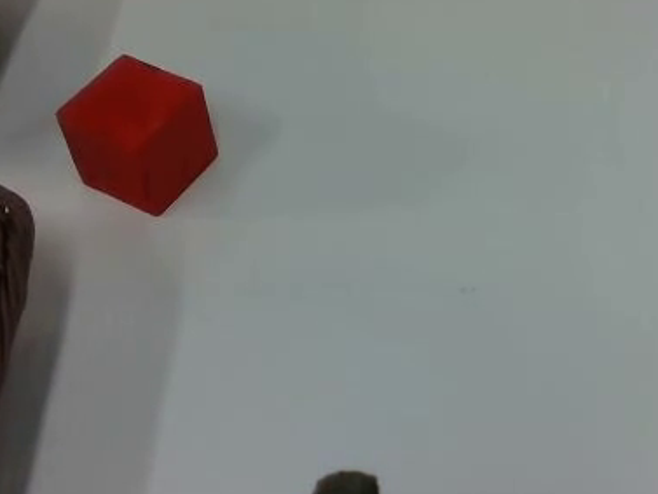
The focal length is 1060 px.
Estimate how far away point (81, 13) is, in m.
0.631
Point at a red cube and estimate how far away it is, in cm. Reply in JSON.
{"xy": [138, 133], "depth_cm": 49.5}
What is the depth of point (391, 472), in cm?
43.0
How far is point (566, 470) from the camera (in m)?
0.428
